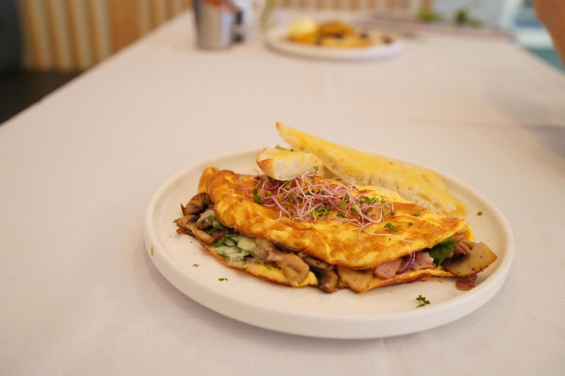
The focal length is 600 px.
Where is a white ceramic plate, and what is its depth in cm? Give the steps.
Pixel: (311, 299)
Edge pixels: (147, 251), (492, 293)
Apparent span = sqrt((492 - 147)^2 + (293 - 251)^2) = 348 px
Physical span: about 23.1 cm
Distance = focal length * physical span / apparent span = 600 * 23.1 / 348 = 39.8 cm
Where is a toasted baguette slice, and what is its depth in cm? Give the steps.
Pixel: (378, 172)
Edge pixels: (276, 128), (466, 209)
Apparent span = sqrt((466 - 276)^2 + (209 - 128)^2) = 207 px
Physical span: about 18.3 cm
Distance = focal length * physical span / apparent span = 600 * 18.3 / 207 = 53.0 cm
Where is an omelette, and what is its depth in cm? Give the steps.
Pixel: (327, 232)
Edge pixels: (182, 212), (494, 257)
Apparent span = sqrt((494 - 182)^2 + (257 - 212)^2) = 315 px
Physical span: about 22.6 cm
Distance = focal length * physical span / apparent span = 600 * 22.6 / 315 = 43.0 cm
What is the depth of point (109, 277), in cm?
44.7
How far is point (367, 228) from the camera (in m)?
0.43
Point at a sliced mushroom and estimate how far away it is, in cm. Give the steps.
Pixel: (471, 261)
Edge pixels: (447, 271), (493, 252)
Apparent span = sqrt((493 - 447)^2 + (271 - 252)^2) = 50 px
Physical span: about 3.5 cm
Distance = focal length * physical span / apparent span = 600 * 3.5 / 50 = 42.0 cm
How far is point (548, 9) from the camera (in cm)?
69.0
